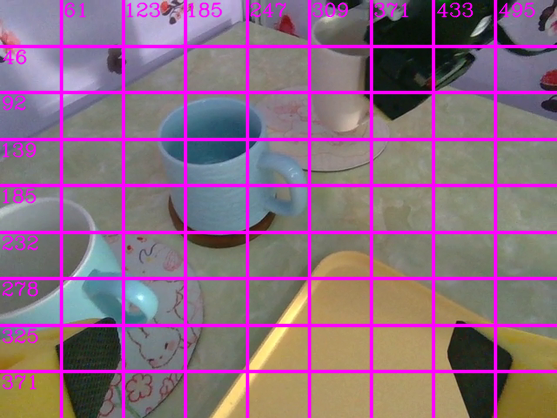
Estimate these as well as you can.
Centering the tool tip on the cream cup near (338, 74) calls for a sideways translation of 4.9 cm to the right.
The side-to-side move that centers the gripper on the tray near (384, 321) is 8.2 cm to the right.
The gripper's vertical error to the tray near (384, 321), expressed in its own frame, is 14.3 cm down.
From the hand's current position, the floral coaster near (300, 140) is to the right.
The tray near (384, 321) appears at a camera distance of 27.7 cm.
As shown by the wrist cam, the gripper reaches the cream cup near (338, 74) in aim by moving up.
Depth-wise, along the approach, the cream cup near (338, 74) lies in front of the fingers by 26.8 cm.
